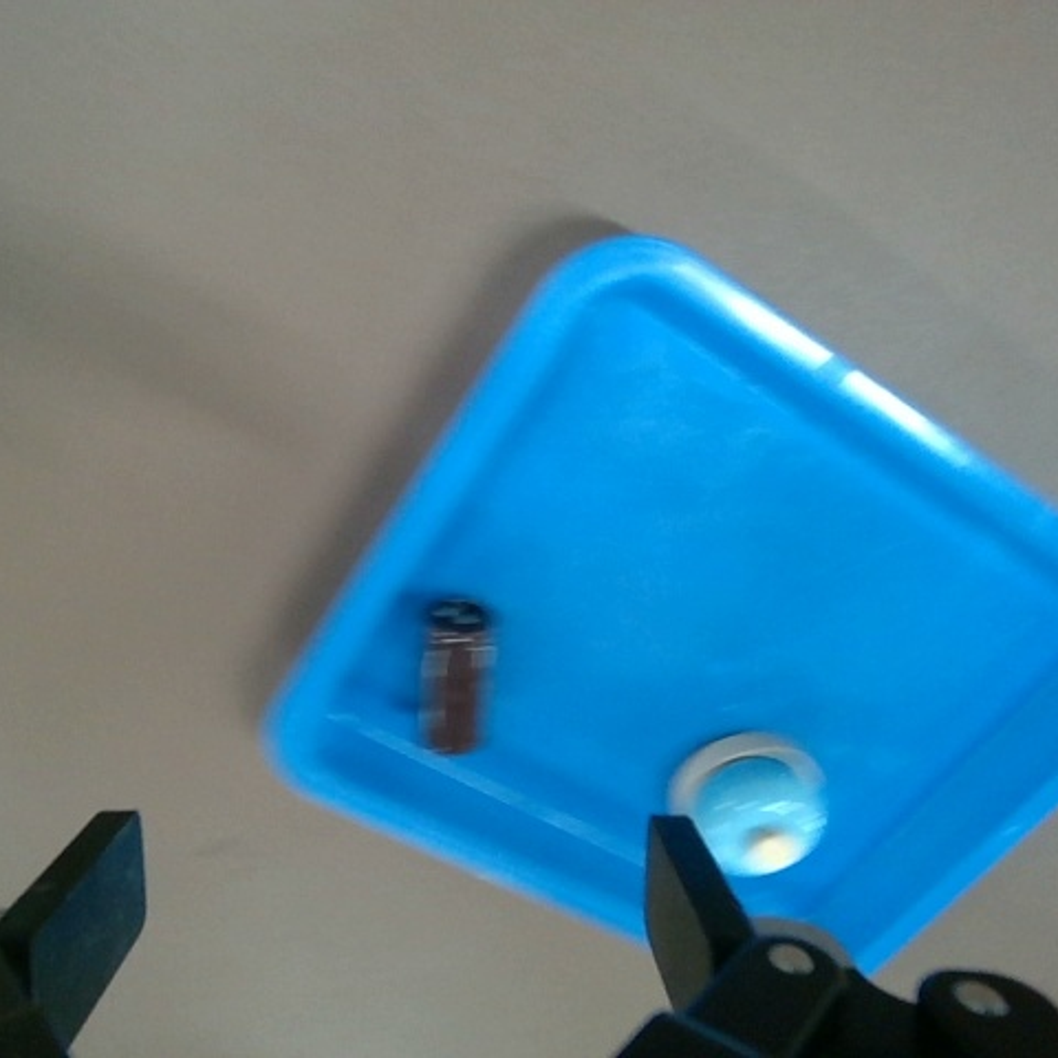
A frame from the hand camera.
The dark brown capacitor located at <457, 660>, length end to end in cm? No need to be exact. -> approx. 6 centimeters
